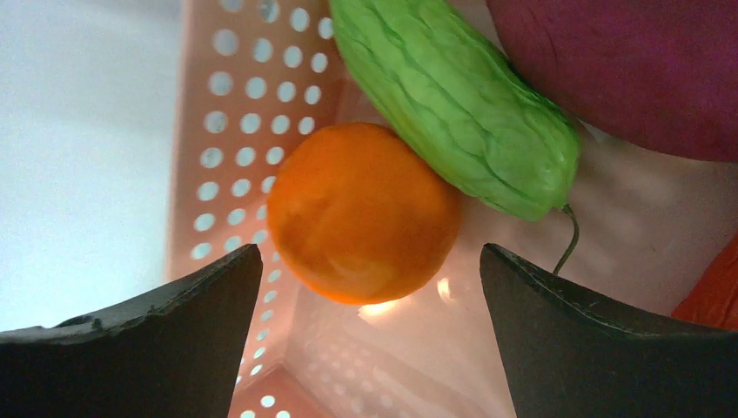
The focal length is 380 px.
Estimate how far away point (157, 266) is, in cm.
35.7
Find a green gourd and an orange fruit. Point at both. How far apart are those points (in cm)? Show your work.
Green gourd: at (457, 101), depth ≈ 11.2 cm
Orange fruit: at (365, 214), depth ≈ 13.0 cm
Gap in the image plane ≈ 4.4 cm
Depth gap = 13.0 - 11.2 = 1.8 cm
Distance = √(gap in the image plane² + depth gap²) = √(4.4² + 1.8²) = 4.8 cm
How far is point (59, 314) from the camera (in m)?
0.319
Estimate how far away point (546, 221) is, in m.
0.142
